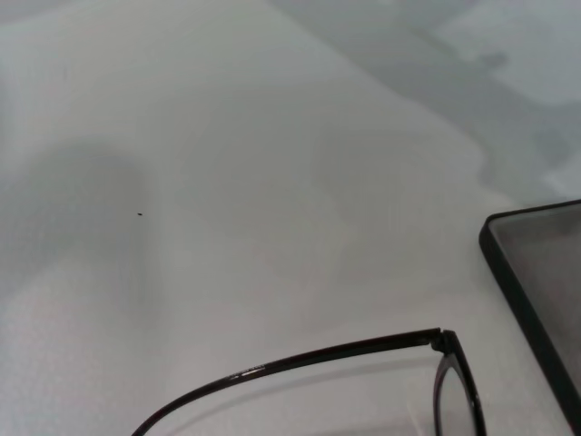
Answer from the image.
What's the camera's distance to the case near [536, 282]?

~26.5 cm

Estimate how far from the lens the spot at pixel [564, 292] is.

~26.3 cm

Judging by depth only, is the spot at pixel [300, 381] nearer to the viewer than the spot at pixel [384, 213]? (yes/no)

yes

